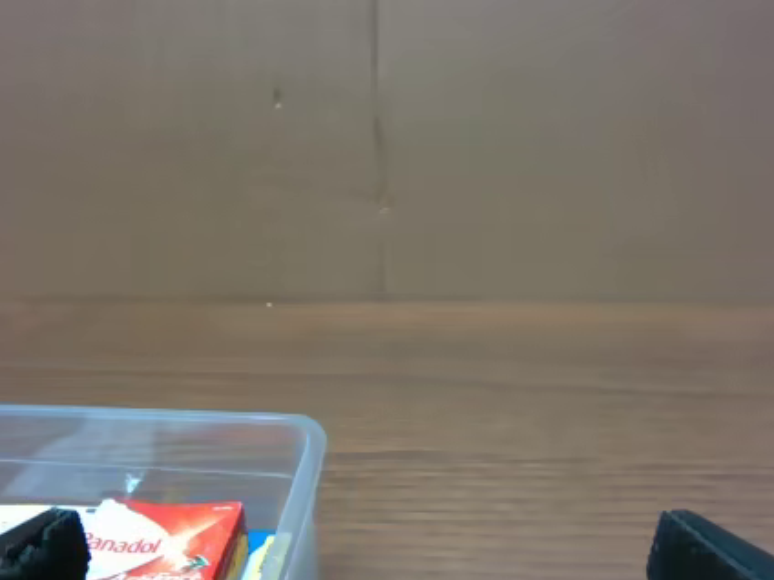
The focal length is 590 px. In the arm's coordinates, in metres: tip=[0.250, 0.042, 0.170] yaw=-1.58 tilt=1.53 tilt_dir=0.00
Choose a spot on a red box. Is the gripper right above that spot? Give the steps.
Red box: pixel (156, 559)
Going straight down, the gripper lands: below the picture
Offset right in the picture ≈ -0.094 m
Offset up in the picture ≈ 0.106 m
Picture right, in the arm's axes = (cos(yaw), sin(yaw)) = (cos(-1.58), sin(-1.58)) = (-0.009, -1.000)
Picture up, in the arm's axes = (-sin(yaw), cos(yaw)) = (1.000, -0.009)
Move = offset right × picture right + offset up × picture up = -0.094 × (-0.009, -1.000) + 0.106 × (1.000, -0.009) = (0.107, 0.093) m
Goal = tip + move = (0.250, 0.042) + (0.107, 0.093) = (0.357, 0.135) m
Length of the move = √(0.107² + 0.093²) = 0.142 m
Lined up (within 0.02 m)? 0.142 ≥ 0.02, so no
